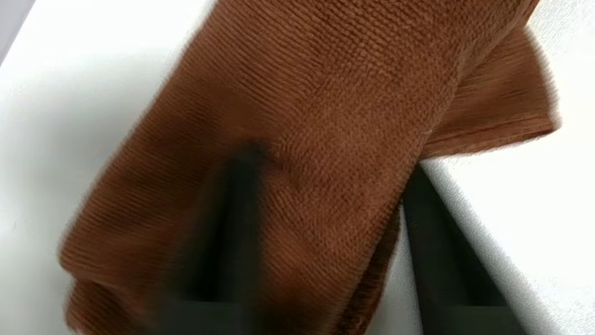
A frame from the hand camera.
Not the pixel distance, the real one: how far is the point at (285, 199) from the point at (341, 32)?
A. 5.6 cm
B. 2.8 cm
A
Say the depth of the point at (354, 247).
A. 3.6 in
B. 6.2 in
B
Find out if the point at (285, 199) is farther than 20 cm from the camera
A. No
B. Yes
A
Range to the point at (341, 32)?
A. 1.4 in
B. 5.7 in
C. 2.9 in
B
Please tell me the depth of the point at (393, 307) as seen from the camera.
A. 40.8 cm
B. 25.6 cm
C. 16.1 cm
C
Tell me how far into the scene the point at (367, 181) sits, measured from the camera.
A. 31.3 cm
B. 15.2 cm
B
